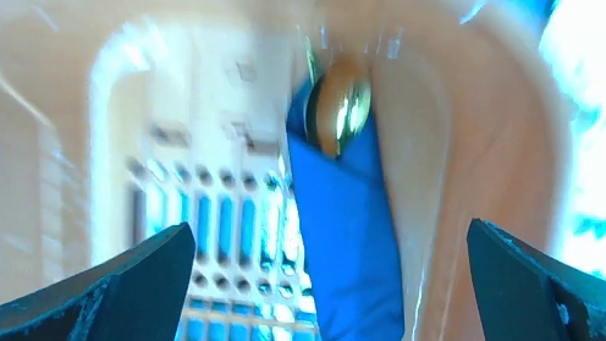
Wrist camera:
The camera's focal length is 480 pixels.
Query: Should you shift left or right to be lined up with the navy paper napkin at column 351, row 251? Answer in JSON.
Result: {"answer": "right"}
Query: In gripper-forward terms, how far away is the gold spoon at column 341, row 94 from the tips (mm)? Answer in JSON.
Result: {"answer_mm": 136}
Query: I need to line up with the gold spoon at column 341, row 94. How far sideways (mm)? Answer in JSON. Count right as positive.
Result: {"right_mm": 5}
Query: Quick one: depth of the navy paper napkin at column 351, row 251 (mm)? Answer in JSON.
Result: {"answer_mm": 311}
